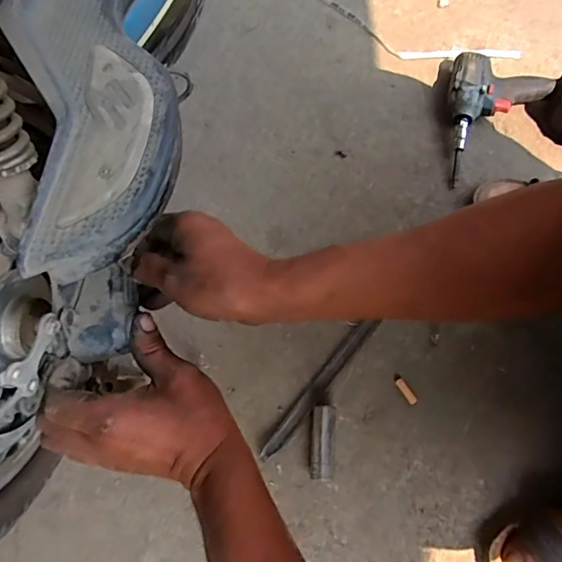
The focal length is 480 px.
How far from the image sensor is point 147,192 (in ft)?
1.071

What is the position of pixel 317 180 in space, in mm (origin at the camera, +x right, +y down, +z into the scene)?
(56, -150, 700)

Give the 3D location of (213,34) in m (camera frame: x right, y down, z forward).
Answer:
(-0.113, -0.421, 0.799)

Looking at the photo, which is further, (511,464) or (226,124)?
(226,124)

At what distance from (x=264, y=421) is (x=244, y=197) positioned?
314mm

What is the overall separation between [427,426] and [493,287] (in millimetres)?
300

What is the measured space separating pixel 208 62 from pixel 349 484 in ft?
2.163

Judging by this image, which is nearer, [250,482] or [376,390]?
[250,482]

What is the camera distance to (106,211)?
1.057 ft

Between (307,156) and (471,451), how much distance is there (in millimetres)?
461

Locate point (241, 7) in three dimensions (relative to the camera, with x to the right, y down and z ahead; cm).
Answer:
(-6.8, -48.2, 81.4)

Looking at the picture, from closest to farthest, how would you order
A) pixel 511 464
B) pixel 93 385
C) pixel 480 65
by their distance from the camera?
pixel 93 385, pixel 511 464, pixel 480 65

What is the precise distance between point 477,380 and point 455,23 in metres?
0.601

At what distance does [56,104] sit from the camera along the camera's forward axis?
35.0 centimetres

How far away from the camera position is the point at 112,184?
0.329 meters

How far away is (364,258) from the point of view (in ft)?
1.137

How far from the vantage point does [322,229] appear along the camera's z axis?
2.236ft

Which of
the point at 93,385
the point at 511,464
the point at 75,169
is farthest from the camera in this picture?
the point at 511,464

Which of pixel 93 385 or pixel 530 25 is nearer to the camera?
pixel 93 385

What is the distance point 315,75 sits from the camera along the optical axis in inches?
30.10

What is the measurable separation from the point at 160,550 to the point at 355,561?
209 millimetres

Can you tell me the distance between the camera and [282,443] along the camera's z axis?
585mm

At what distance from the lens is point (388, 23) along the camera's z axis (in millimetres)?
787
